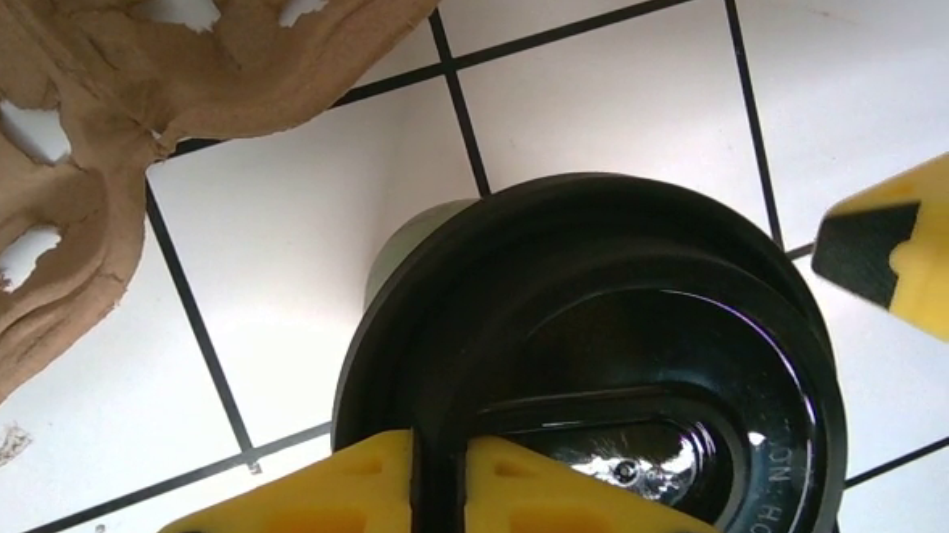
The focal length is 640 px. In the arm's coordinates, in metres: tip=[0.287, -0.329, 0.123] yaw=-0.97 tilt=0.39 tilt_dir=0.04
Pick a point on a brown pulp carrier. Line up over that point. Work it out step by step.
Brown pulp carrier: at (81, 84)
Where the gripper would land: (360, 292)
Offset right in the picture: about -0.065 m
Offset up in the picture: about 0.060 m
Picture right, in the arm's axes = (cos(yaw), sin(yaw)) = (cos(-0.97), sin(-0.97)) = (0.565, -0.825)
Picture up, in the arm's axes = (-sin(yaw), cos(yaw)) = (0.825, 0.565)
Move = offset right * picture right + offset up * picture up = -0.065 * (0.565, -0.825) + 0.060 * (0.825, 0.565) = (0.013, 0.088) m
Target = tip + move = (0.287, -0.329) + (0.013, 0.088) = (0.300, -0.241) m
Distance to move = sqrt(0.013^2 + 0.088^2) = 0.089 m
Lined up before the move (within 0.02 m)? 0.089 >= 0.02, so no
